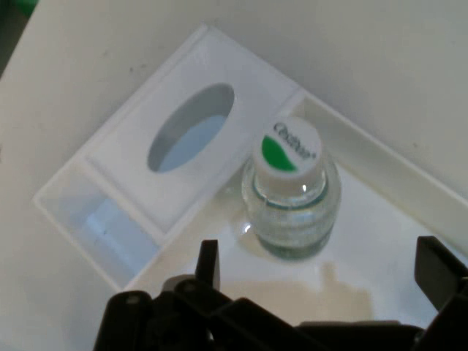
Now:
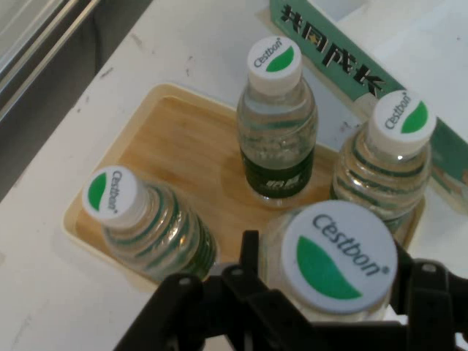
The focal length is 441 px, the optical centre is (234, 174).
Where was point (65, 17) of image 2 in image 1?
out of view
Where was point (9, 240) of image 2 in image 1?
out of view
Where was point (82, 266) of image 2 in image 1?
out of view
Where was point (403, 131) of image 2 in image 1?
out of view
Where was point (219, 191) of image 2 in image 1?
out of view
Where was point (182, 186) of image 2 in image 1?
out of view
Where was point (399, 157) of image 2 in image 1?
out of view
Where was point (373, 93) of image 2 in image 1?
out of view
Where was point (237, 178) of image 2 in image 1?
out of view
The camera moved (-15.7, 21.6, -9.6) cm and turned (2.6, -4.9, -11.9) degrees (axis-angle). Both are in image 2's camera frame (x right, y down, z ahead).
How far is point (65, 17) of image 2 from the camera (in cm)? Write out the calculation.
In image 1: out of view, so can't triangulate
Depth ~ 60.9 cm
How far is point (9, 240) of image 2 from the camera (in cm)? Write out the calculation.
In image 1: out of view, so can't triangulate
Depth ~ 45.4 cm
